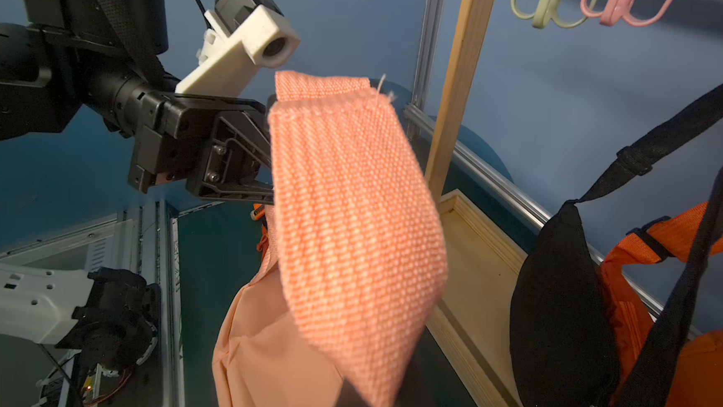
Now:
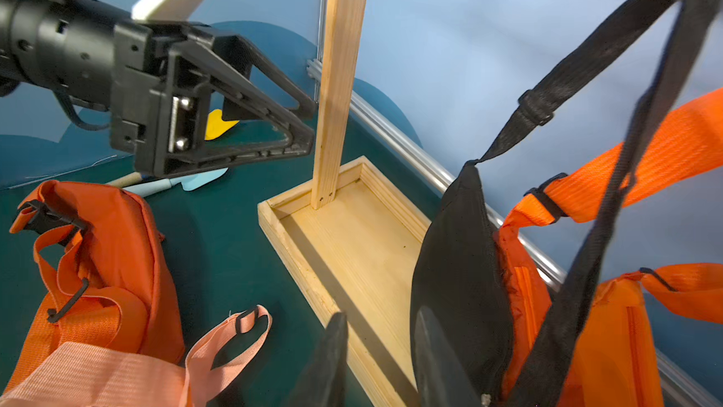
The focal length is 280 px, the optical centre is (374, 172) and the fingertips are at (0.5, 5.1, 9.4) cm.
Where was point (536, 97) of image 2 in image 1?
[634, 153]
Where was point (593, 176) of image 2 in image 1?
[693, 221]
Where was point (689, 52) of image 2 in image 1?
out of view
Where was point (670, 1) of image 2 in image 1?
out of view
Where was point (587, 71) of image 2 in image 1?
[681, 136]
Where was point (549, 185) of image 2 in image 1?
[653, 226]
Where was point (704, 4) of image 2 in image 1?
out of view
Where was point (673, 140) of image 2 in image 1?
out of view
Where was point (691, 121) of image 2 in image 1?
out of view
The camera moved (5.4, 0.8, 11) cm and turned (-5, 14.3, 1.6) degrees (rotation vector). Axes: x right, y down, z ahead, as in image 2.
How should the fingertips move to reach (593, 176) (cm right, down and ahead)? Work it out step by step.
Same point in image 1: (693, 221)
Lens distortion: small
Corrected for the turn = (693, 221) rotated by (5, -14.3, -1.6) degrees = (565, 183)
Disparity in x = 565 - 593 = -28 px
Pixels from centre = 565 - 374 = 191 px
Depth = (focal length * move right - pixels from centre * move ahead) / disparity = (280 * 5.4 - 191 * 11) / (-28) = (1512 - 2101) / (-28) = -589 / (-28) = 21.0 cm
Right of the camera = (x - centre x) * depth / focal length = (593 - 374) * 21.0 / 280 = 16.4 cm
Down from the camera = (y - centre y) * depth / focal length = (176 - 172) * 21.0 / 280 = 0.3 cm
Offset = (right, down, depth) - fingertips = (16.4, 0.3, 21.0) - (0.5, 5.1, 9.4) = (15.9, -4.8, 11.6) cm
If I closed now, would that point be between the fingertips? no
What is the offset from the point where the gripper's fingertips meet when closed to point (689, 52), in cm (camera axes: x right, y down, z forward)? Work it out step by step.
Same point in image 1: out of view, so can't triangulate
Depth: about 13.9 cm
Right of the camera: about 15.8 cm
Down from the camera: about -5.5 cm
Offset = (right, down, depth) - fingertips = (15.8, -5.5, 13.9) - (0.5, 5.1, 9.4) = (15.3, -10.6, 4.5) cm
If I closed now, would that point be between the fingertips? no
